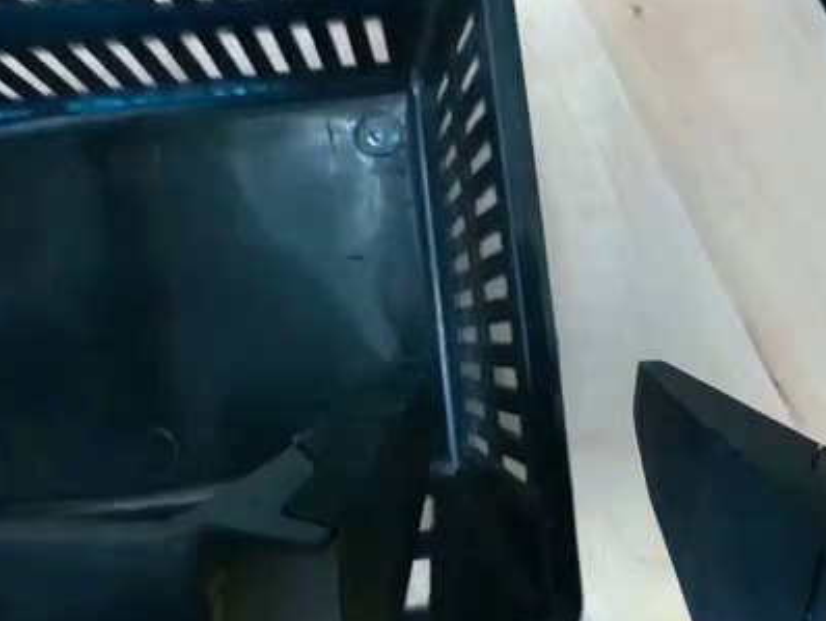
Is the black basket at pixel (191, 414) to the gripper's left or to its right?
[a] right
[b] left
[b]
remaining TCP advance to the black basket at pixel (191, 414)?
[a] 9 mm
[b] 25 mm
[c] 15 mm
[d] 42 mm
[b]
In the wrist image, what vertical offset does the black basket at pixel (191, 414) have from the end effector's pointing axis?
20 mm down
